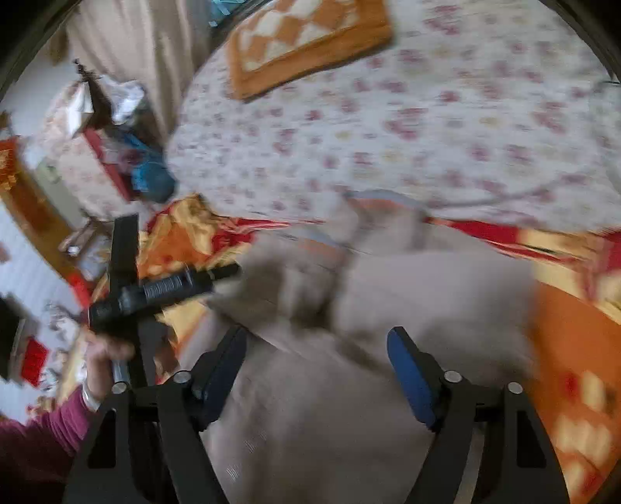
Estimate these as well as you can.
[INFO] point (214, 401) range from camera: 71 mm
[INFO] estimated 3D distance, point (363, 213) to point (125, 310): 350 mm
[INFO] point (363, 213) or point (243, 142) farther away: point (243, 142)
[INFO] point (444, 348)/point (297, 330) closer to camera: point (444, 348)
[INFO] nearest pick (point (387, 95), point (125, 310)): point (125, 310)
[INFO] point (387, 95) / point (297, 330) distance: 397 mm
